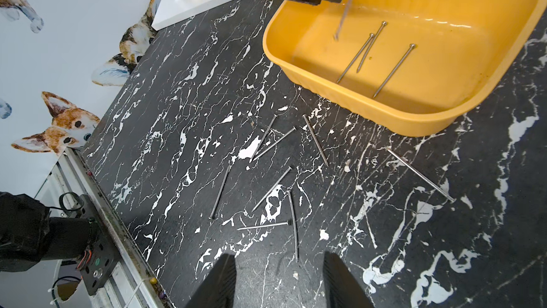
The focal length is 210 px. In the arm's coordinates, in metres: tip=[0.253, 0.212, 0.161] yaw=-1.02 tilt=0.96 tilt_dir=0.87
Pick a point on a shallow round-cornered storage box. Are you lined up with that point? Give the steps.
Shallow round-cornered storage box: at (458, 4)
Spot straight below the gripper: (339, 255)
Error right in the picture ≈ 0.158 m
Error up in the picture ≈ 0.228 m
Picture right, in the arm's axes = (cos(yaw), sin(yaw)) = (cos(-1.02), sin(-1.02)) = (0.523, -0.852)
Picture up, in the arm's axes = (-sin(yaw), cos(yaw)) = (0.852, 0.523)
Move = error right × picture right + error up × picture up = 0.158 × (0.523, -0.852) + 0.228 × (0.852, 0.523) = (0.277, -0.015) m
Target = tip + move = (0.253, 0.212) + (0.277, -0.015) = (0.530, 0.197) m
Length of the move = √(0.277² + (-0.015)²) = 0.277 m
Lined up (within 0.02 m)? 0.277 ≥ 0.02, so no
